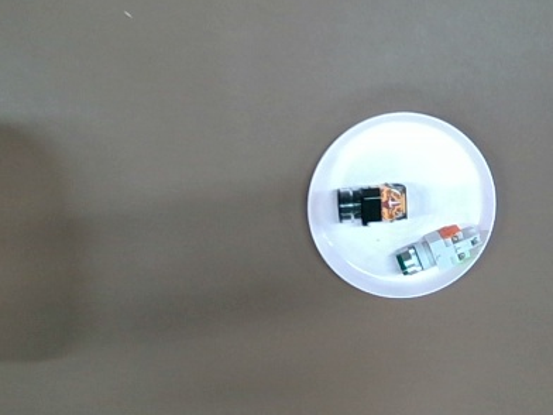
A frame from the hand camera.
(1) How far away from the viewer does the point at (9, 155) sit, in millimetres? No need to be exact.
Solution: 587mm
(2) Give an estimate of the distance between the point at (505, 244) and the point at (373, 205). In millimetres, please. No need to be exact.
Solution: 148mm
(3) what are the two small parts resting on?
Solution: a round white plate
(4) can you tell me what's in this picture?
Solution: a round white plate on a plain brownish-grey surface holds two small electrical-looking parts, one black and orange and the other mostly white with green and orange bits, with a dark shadow off to the left.
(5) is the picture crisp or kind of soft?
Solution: kind of soft and grainy
